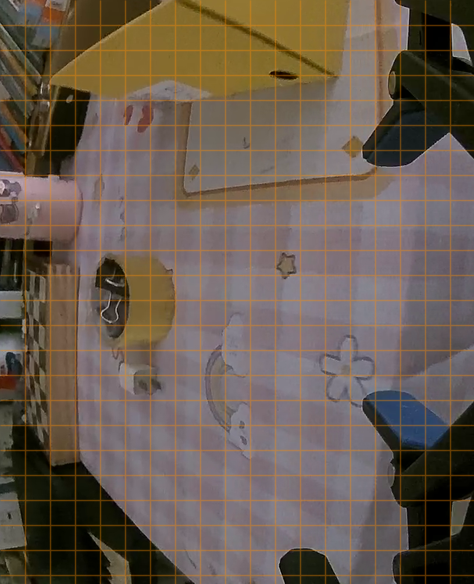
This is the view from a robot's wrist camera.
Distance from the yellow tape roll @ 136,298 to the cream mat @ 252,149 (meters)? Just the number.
0.152
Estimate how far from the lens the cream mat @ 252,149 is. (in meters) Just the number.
0.300
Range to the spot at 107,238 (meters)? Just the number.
0.485
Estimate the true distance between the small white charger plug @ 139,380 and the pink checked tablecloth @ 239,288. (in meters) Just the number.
0.143
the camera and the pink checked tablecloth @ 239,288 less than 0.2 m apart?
no
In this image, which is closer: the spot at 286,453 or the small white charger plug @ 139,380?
spot at 286,453
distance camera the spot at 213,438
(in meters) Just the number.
0.336
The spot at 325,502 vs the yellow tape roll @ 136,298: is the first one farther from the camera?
no
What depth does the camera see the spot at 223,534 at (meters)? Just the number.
0.332
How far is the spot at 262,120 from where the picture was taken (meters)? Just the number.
0.291
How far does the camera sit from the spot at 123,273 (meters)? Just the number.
0.375
